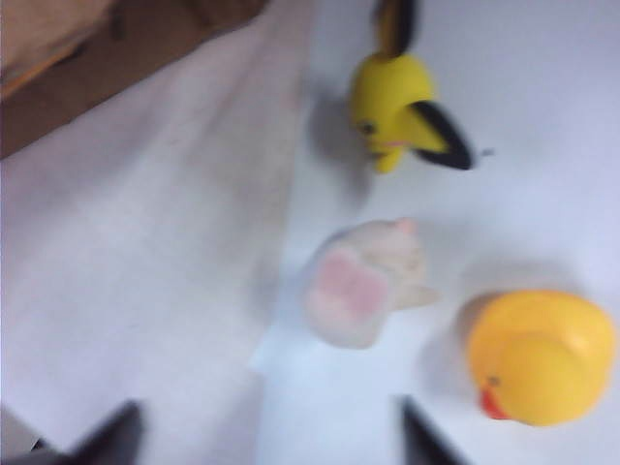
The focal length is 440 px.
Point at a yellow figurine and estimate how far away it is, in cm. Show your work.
Pixel: (394, 111)
Endpoints: (351, 111), (432, 82)
Span in the image = √((432 - 351)² + (111 - 82)²) = 86 px
Real span ≈ 2.9 cm
Distance = focal length · real span / span in the image = 440 · 2.9 / 86 = 14.8 cm
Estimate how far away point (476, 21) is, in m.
0.20
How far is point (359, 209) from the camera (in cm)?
18.7
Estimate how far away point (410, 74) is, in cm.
14.3
